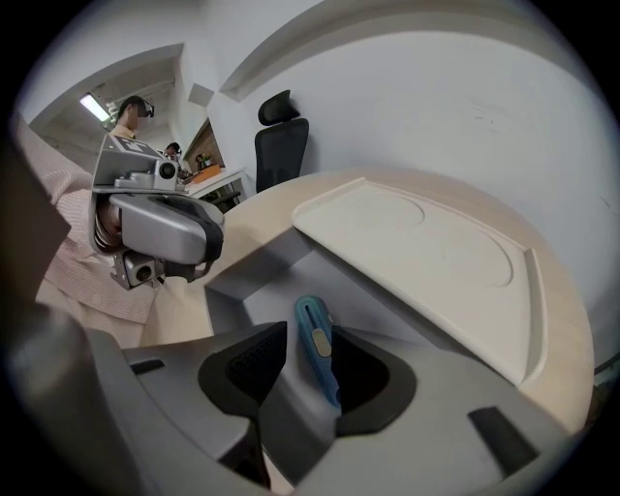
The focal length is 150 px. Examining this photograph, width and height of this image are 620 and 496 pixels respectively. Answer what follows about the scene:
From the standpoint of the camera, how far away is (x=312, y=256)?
20.6 centimetres

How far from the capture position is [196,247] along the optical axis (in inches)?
2.82

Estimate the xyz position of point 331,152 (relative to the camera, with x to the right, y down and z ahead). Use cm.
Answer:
(11.4, -55.1, 74.4)

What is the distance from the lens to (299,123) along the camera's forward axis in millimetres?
643

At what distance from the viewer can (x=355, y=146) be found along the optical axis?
0.638 meters

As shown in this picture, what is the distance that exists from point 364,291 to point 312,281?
64mm

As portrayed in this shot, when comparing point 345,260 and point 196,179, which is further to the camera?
point 196,179

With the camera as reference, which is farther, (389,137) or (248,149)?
(248,149)

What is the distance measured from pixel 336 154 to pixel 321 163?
5.12 inches

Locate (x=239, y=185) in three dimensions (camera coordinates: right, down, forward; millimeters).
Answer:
(-623, -551, 1136)

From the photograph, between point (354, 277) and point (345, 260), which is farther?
point (354, 277)

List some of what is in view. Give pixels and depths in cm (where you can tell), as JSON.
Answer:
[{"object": "blue plastic utility knife", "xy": [314, 353]}, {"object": "cream rectangular box", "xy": [426, 242], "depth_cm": 11.6}]

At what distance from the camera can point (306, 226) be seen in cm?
15.8

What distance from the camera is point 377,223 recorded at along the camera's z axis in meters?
0.146

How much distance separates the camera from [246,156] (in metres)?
1.147

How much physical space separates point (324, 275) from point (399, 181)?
0.456 metres

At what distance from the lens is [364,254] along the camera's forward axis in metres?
0.119

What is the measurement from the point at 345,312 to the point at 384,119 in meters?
0.752
